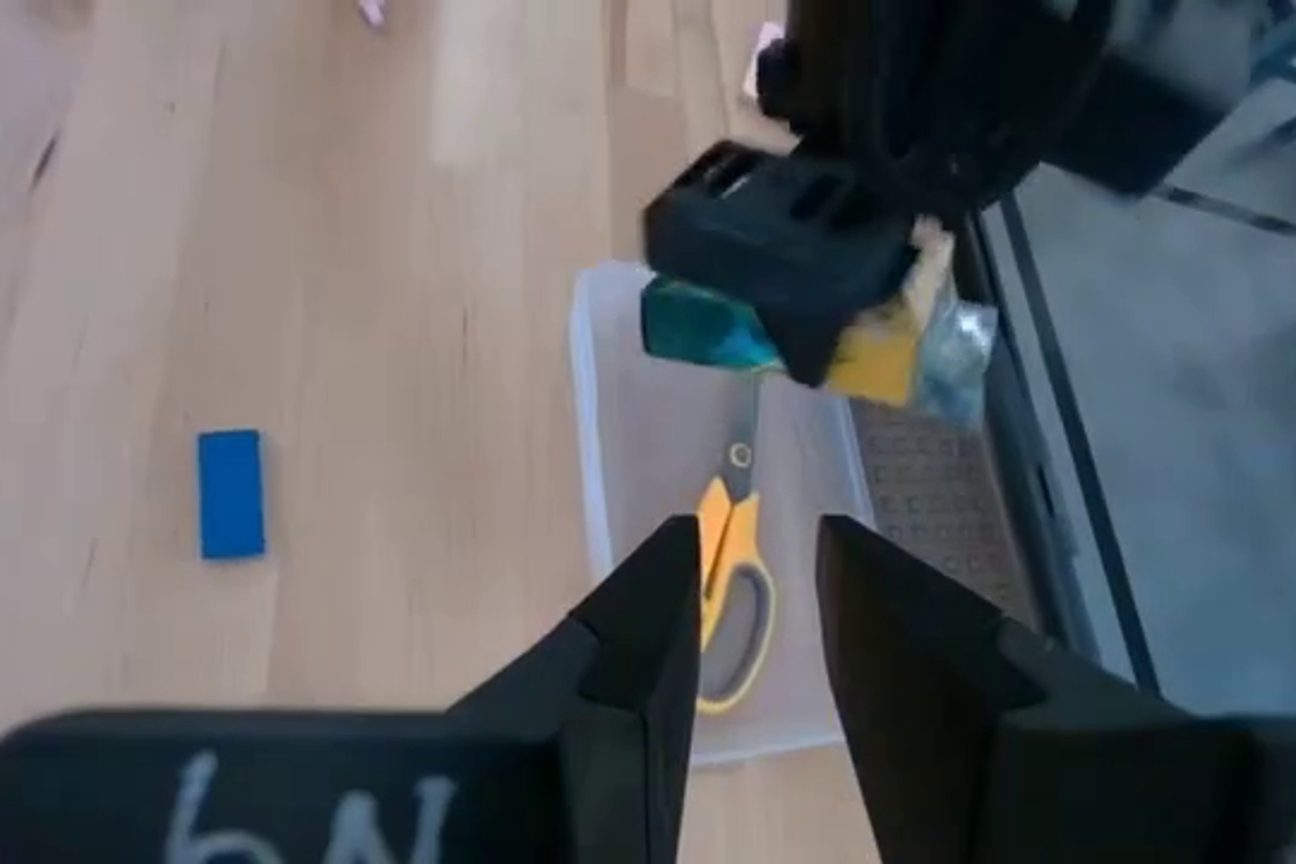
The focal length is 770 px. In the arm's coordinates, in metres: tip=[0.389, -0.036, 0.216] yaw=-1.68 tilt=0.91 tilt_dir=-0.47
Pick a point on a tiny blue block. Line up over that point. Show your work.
Tiny blue block: at (229, 447)
Spot straight below the gripper: (456, 720)
Offset right in the image ≈ -0.099 m
Offset up in the image ≈ 0.092 m
Image right, in the arm's axes = (cos(yaw), sin(yaw)) = (cos(-1.68), sin(-1.68)) = (-0.109, -0.994)
Image up, in the arm's axes = (-sin(yaw), cos(yaw)) = (0.994, -0.109)
Move = offset right × image right + offset up × image up = -0.099 × (-0.109, -0.994) + 0.092 × (0.994, -0.109) = (0.102, 0.088) m
Target = tip + move = (0.389, -0.036) + (0.102, 0.088) = (0.491, 0.052) m
Distance to move = √(0.102² + 0.088²) = 0.135 m
Already lined up (within 0.02 m)? 0.135 ≥ 0.02, so no
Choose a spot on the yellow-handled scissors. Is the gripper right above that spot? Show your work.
Yellow-handled scissors: at (730, 500)
Spot straight below the gripper: (456, 720)
Offset right in the image ≈ 0.116 m
Offset up in the image ≈ 0.106 m
Image right, in the arm's axes = (cos(yaw), sin(yaw)) = (cos(-1.68), sin(-1.68)) = (-0.109, -0.994)
Image up, in the arm's axes = (-sin(yaw), cos(yaw)) = (0.994, -0.109)
Move = offset right × image right + offset up × image up = 0.116 × (-0.109, -0.994) + 0.106 × (0.994, -0.109) = (0.093, -0.127) m
Target = tip + move = (0.389, -0.036) + (0.093, -0.127) = (0.482, -0.163) m
Distance to move = √(0.093² + (-0.127)²) = 0.157 m
Lined up (within 0.02 m)? 0.157 ≥ 0.02, so no
